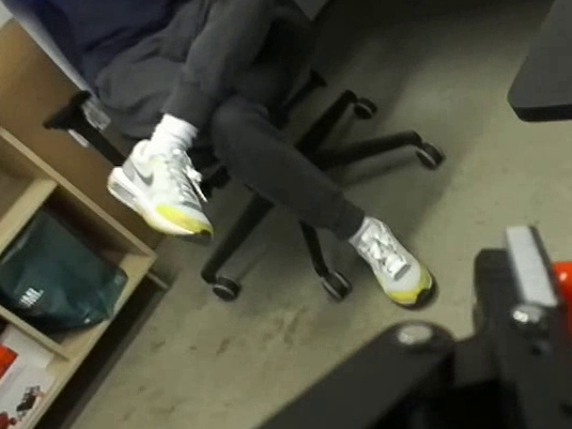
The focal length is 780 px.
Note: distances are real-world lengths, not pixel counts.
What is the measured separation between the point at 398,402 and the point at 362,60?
2.52 meters

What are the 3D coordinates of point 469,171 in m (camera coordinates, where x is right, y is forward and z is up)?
(0.438, 1.831, 0.102)

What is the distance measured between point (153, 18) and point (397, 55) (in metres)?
0.91

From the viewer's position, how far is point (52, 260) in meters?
2.07

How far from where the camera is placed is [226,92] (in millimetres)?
1514

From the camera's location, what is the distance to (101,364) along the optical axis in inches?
90.56

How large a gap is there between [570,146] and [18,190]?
1.39 metres

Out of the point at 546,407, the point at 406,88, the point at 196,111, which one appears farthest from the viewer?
the point at 406,88

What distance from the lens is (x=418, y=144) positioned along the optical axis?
1929mm

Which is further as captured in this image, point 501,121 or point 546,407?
point 501,121

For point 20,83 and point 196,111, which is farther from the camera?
point 20,83

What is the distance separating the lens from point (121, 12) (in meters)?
1.75

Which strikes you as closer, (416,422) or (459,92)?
(416,422)

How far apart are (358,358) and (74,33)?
175.7 centimetres

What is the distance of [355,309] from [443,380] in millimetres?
1634

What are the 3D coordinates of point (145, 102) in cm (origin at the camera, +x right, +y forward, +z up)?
(-27.5, 166.2, 22.8)

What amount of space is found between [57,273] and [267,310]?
1.755 feet

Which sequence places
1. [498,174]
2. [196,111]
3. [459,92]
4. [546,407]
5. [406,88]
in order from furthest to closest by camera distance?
[406,88] > [459,92] > [498,174] > [196,111] > [546,407]

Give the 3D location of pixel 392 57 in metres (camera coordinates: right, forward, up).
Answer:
(0.335, 2.433, 0.494)

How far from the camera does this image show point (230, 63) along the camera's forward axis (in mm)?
1497

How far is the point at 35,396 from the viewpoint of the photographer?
2050 millimetres

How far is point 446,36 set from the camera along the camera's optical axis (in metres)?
2.31

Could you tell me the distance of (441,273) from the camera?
1.67 metres
